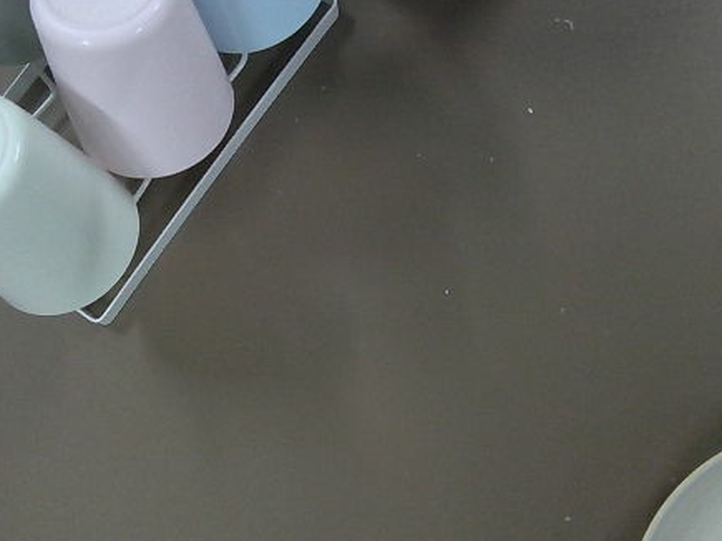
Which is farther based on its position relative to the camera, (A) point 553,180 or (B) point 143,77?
(A) point 553,180

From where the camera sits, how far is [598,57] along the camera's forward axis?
0.432 metres

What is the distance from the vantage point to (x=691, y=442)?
15.61 inches

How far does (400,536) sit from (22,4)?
1.016 feet

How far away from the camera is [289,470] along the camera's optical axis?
1.308 ft

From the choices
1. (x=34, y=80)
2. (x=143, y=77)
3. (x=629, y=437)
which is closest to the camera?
(x=143, y=77)

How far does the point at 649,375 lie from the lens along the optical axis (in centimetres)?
40.2

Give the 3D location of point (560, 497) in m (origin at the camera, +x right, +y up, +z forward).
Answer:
(0.099, -0.113, 0.393)

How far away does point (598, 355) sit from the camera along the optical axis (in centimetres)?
40.5

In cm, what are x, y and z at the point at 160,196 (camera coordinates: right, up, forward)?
(-11.3, 4.2, 42.7)

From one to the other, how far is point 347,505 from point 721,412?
19.2 cm

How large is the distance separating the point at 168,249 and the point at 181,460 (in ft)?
0.376

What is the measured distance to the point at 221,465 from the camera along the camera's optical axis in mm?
400

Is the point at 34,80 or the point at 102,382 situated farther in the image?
the point at 34,80

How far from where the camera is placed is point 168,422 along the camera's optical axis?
40.5cm

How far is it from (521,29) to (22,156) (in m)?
0.285

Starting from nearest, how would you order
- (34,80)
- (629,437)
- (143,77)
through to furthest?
(143,77)
(629,437)
(34,80)

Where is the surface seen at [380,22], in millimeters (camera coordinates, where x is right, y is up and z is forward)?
(11, 140, 441)

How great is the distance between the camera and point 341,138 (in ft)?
1.409

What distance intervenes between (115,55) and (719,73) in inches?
12.49

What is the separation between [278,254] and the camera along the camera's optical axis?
41.9 cm

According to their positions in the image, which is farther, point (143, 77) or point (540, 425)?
point (540, 425)

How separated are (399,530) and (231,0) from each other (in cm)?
26.6
